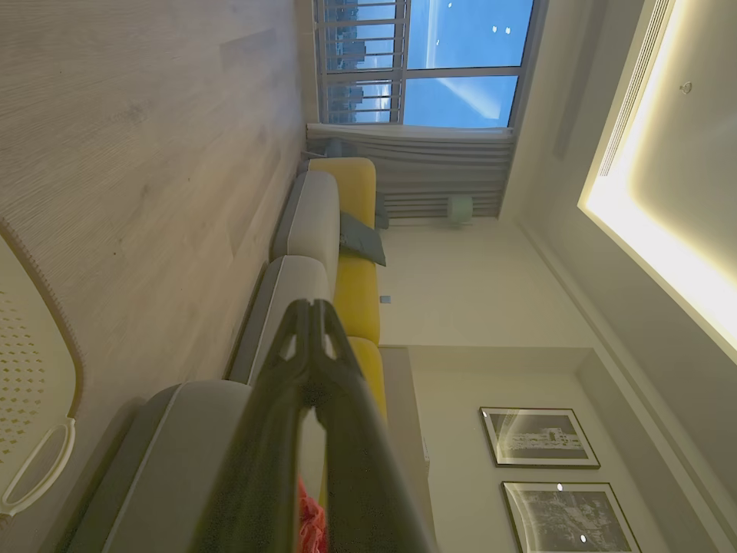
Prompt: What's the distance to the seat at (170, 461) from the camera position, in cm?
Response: 64.4 cm

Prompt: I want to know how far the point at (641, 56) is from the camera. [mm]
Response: 3052 mm

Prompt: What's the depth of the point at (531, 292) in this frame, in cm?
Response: 355.9 cm

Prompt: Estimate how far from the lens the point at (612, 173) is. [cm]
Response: 349.4 cm

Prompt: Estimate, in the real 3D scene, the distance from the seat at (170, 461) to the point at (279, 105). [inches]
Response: 91.4 in

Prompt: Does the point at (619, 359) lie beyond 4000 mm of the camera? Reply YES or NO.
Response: NO

